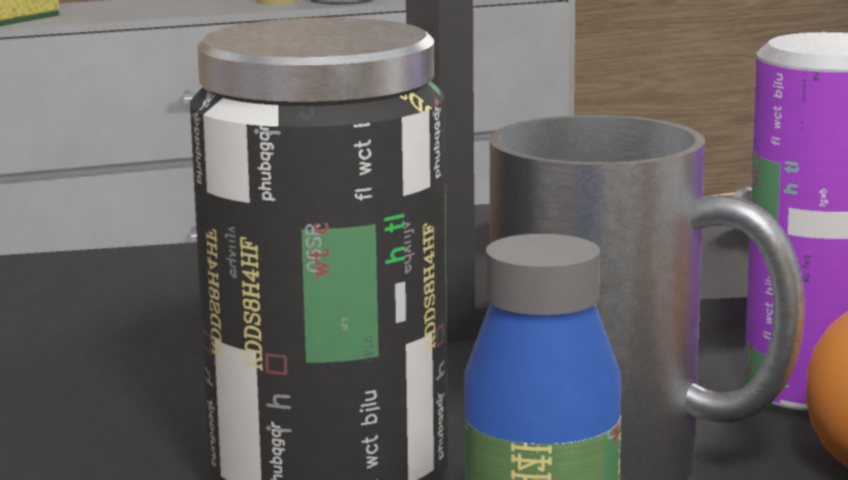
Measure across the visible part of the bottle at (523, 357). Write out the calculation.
Real size ≈ 3.8 cm
Opposite edges: (470, 357), (614, 357)
Size in the image = 614 − 470 = 144 px
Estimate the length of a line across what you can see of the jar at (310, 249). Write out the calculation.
Real size ≈ 7.9 cm
Opposite edges: (197, 250), (445, 248)
Size in the image = √((445 − 197)² + (250 − 248)²) = 248 px
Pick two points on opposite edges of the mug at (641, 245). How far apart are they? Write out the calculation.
Real size ≈ 11.9 cm
Opposite edges: (570, 116), (738, 420)
Size in the image = √((738 − 570)² + (420 − 116)²) = 347 px
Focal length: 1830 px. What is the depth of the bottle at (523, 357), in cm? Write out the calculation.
Depth = focal length × real size ÷ size in the image = 1830 × 3.8 ÷ 144 = 48.3 cm
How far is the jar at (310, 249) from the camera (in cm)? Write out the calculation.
Depth = focal length × real size ÷ size in the image = 1830 × 7.9 ÷ 248 = 58.3 cm
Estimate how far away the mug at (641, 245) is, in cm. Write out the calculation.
Depth = focal length × real size ÷ size in the image = 1830 × 11.9 ÷ 347 = 62.8 cm
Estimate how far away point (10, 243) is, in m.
2.054
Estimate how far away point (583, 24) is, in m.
3.162
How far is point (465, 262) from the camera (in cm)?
74.3
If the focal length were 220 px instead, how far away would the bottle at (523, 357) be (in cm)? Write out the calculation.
Depth = focal length × real size ÷ size in the image = 220 × 3.8 ÷ 144 = 5.8 cm
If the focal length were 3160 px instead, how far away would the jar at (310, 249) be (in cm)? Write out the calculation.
Depth = focal length × real size ÷ size in the image = 3160 × 7.9 ÷ 248 = 100.7 cm
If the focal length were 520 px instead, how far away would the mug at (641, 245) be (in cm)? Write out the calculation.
Depth = focal length × real size ÷ size in the image = 520 × 11.9 ÷ 347 = 17.8 cm
